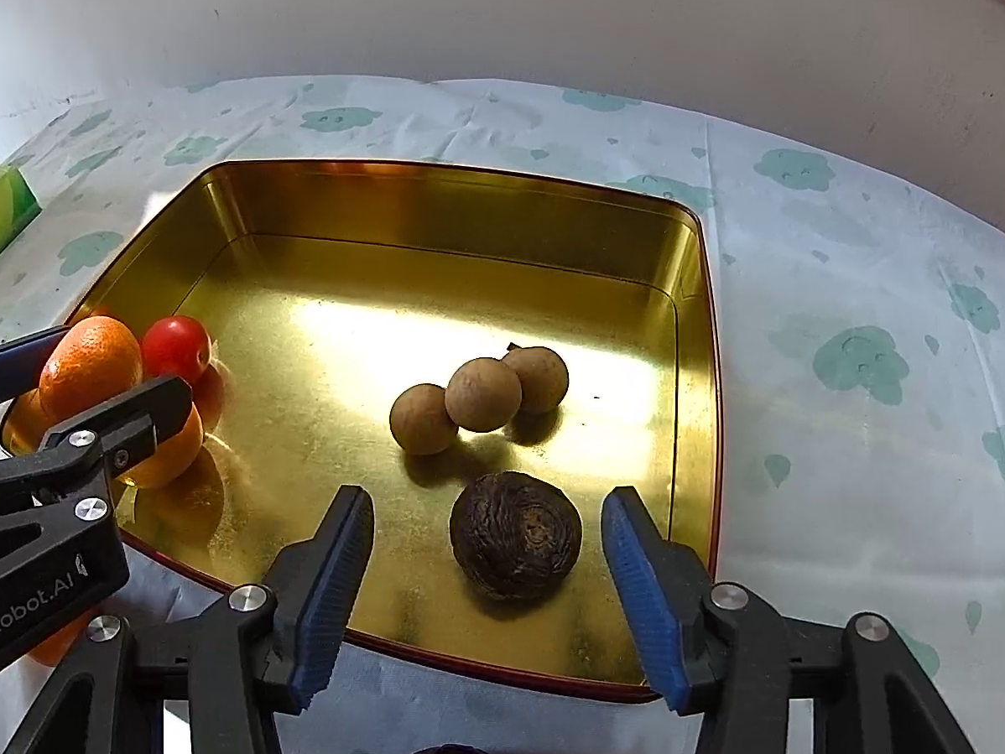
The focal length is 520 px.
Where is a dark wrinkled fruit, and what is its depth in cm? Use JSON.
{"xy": [515, 534], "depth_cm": 13.4}
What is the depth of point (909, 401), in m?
0.185
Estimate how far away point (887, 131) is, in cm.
37.0
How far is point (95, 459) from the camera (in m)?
0.093
